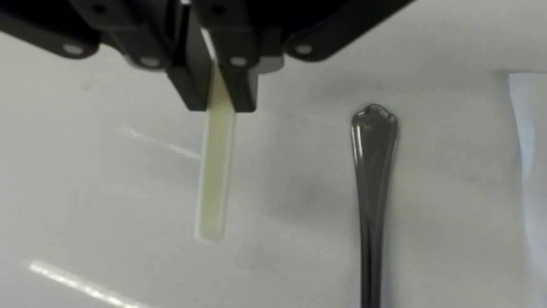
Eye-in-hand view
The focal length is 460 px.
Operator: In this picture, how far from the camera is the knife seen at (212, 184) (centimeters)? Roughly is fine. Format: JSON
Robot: {"value_cm": 16}
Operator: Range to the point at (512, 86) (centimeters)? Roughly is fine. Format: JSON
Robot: {"value_cm": 20}
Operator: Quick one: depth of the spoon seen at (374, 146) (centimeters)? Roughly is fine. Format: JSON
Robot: {"value_cm": 19}
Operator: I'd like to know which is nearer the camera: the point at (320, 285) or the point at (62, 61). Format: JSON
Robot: {"value": "point at (320, 285)"}
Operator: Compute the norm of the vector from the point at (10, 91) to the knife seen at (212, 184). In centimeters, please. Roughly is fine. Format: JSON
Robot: {"value_cm": 13}
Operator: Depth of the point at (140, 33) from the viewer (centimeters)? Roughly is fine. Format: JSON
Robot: {"value_cm": 11}
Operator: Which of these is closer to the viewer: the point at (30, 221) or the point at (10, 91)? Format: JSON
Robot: {"value": "point at (30, 221)"}
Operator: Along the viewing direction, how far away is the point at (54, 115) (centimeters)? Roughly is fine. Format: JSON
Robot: {"value_cm": 21}
